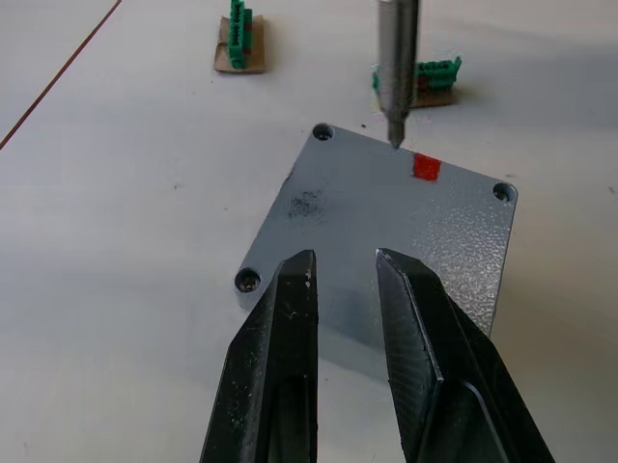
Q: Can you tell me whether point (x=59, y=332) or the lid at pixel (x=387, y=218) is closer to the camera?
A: lid at pixel (x=387, y=218)
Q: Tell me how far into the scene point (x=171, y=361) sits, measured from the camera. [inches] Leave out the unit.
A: 6.2
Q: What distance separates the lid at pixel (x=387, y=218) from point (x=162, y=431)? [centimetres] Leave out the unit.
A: 11.7
